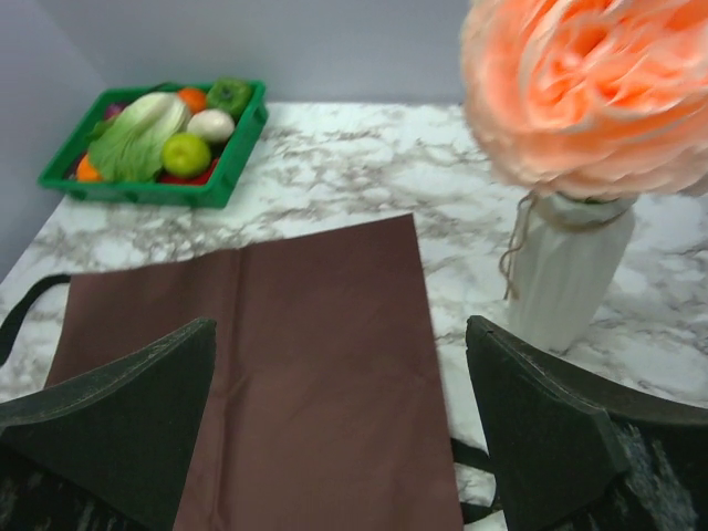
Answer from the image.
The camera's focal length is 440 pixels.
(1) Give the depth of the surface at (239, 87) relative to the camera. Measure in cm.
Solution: I'd estimate 70.6 cm.
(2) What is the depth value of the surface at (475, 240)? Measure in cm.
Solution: Its depth is about 55.2 cm.
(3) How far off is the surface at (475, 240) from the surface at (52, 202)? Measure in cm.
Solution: Straight line: 78.8 cm.
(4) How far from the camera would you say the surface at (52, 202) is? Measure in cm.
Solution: 82.3 cm or so.
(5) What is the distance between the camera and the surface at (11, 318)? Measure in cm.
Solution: Approximately 67.4 cm.
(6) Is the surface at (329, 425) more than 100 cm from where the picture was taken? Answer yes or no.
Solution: no
